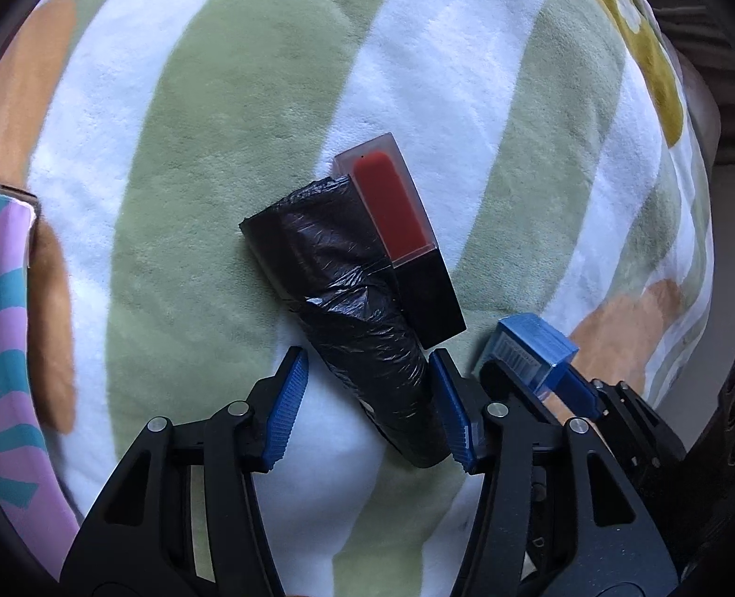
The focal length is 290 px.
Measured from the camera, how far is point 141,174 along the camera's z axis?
6.9cm

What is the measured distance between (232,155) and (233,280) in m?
0.04

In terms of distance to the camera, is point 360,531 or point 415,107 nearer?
point 415,107

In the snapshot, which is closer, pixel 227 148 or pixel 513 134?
pixel 227 148

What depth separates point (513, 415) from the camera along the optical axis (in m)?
0.07

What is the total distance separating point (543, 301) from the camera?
131mm

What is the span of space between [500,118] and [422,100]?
3.8 cm

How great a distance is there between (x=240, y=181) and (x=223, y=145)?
0.01 m

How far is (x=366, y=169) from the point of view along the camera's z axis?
0.09 meters

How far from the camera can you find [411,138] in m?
0.09

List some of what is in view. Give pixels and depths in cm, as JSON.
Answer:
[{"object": "striped blanket", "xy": [191, 192], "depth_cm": 7.7}]

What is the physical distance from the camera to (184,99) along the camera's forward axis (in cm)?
6.4

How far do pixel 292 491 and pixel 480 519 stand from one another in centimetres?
12.0

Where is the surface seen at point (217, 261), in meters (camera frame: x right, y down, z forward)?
(-0.050, -0.012, 0.086)

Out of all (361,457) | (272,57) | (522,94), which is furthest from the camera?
(361,457)

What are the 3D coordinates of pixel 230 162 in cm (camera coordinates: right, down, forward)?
(-4.4, -4.3, 7.7)

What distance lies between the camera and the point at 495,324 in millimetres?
130

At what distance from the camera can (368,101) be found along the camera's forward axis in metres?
0.08
